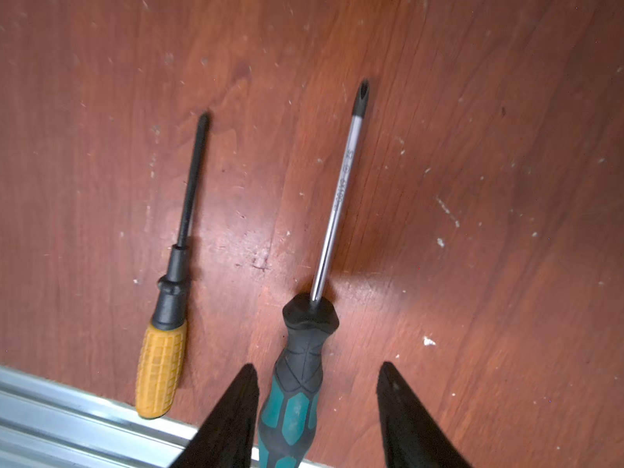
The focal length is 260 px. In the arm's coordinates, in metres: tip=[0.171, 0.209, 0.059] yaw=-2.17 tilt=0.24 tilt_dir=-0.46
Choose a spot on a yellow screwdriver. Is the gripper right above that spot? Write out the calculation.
Yellow screwdriver: at (162, 351)
Where the gripper would land: (328, 325)
Error right in the picture ≈ -0.091 m
Error up in the picture ≈ -0.021 m
Picture right, in the arm's axes = (cos(yaw), sin(yaw)) = (cos(-2.17), sin(-2.17)) = (-0.564, -0.826)
Picture up, in the arm's axes = (-sin(yaw), cos(yaw)) = (0.826, -0.564)
Move = error right × picture right + error up × picture up = -0.091 × (-0.564, -0.826) + (-0.021) × (0.826, -0.564) = (0.034, 0.087) m
New position = tip + move = (0.171, 0.209) + (0.034, 0.087) = (0.205, 0.296) m
Length of the move = √(0.034² + 0.087²) = 0.093 m
Lined up (within 0.02 m)? 0.093 ≥ 0.02, so no
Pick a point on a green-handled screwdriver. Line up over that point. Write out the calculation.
Green-handled screwdriver: at (287, 423)
Where the gripper would land: (328, 325)
Error right in the picture ≈ -0.020 m
Error up in the picture ≈ -0.049 m
Picture right, in the arm's axes = (cos(yaw), sin(yaw)) = (cos(-2.17), sin(-2.17)) = (-0.564, -0.826)
Picture up, in the arm's axes = (-sin(yaw), cos(yaw)) = (0.826, -0.564)
Move = error right × picture right + error up × picture up = -0.020 × (-0.564, -0.826) + (-0.049) × (0.826, -0.564) = (-0.029, 0.044) m
New position = tip + move = (0.171, 0.209) + (-0.029, 0.044) = (0.142, 0.253) m
Length of the move = √((-0.029)² + 0.044²) = 0.053 m
Lined up before moving (within 0.02 m)? 0.053 ≥ 0.02, so no
